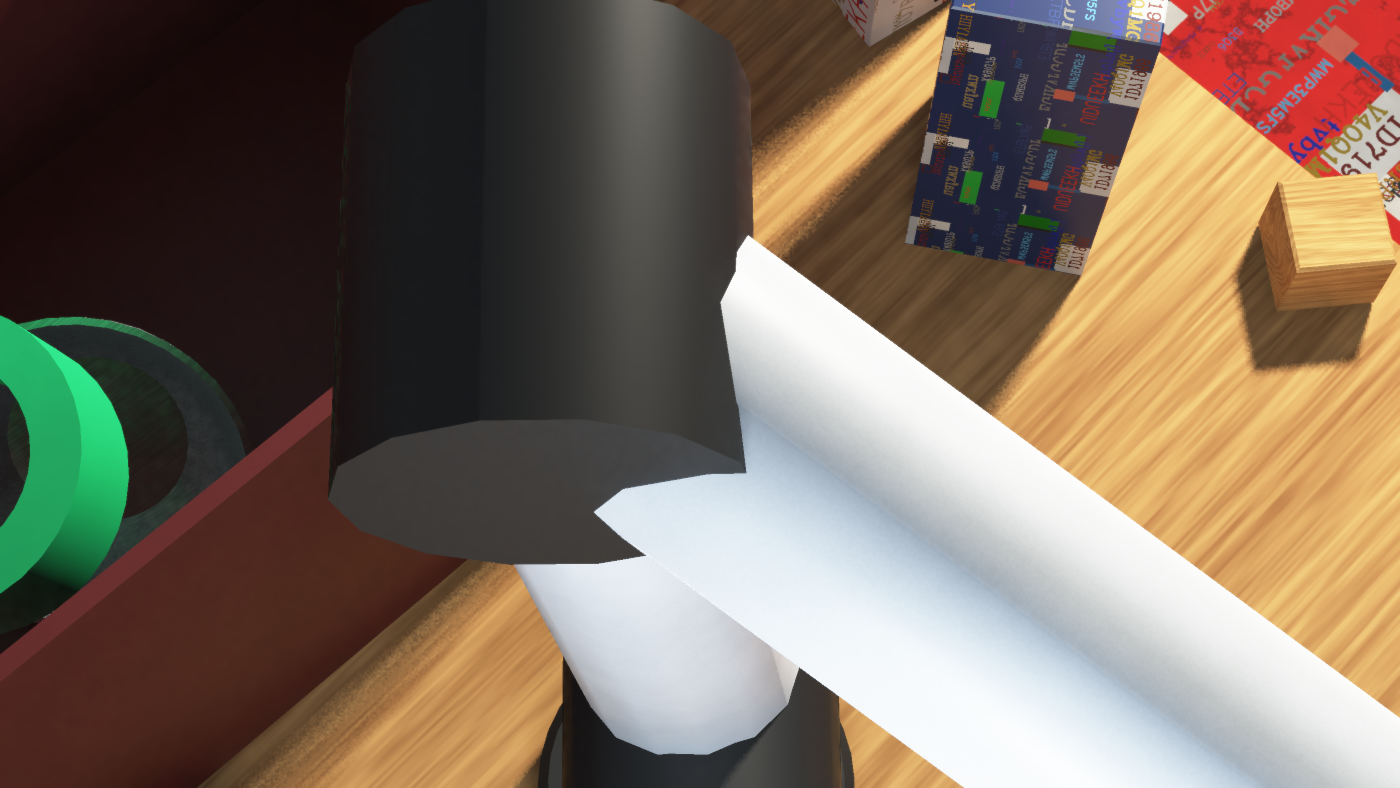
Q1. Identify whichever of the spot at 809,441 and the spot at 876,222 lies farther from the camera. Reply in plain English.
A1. Of the spot at 809,441 and the spot at 876,222, the one with the larger depth is the spot at 876,222.

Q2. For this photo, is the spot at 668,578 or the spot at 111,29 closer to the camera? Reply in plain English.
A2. The nearer to the camera, of the spot at 668,578 and the spot at 111,29, is the spot at 668,578.

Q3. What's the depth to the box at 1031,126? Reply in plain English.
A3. The box at 1031,126 sits 100.0 cm from the camera.

